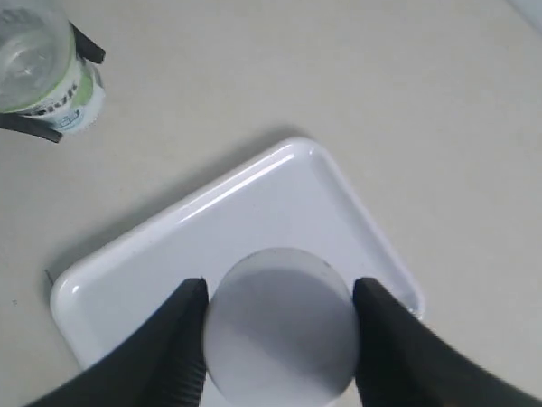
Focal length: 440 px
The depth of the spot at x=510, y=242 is 40.1 centimetres.
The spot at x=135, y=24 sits 40.5 centimetres from the camera.
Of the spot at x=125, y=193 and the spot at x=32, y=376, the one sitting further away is the spot at x=125, y=193.
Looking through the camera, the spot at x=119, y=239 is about 37.2 centimetres away.
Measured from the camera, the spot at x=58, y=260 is 37.7 centimetres away.
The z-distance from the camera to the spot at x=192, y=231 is 38.3 centimetres.
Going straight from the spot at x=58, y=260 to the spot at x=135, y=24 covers 21.9 centimetres.
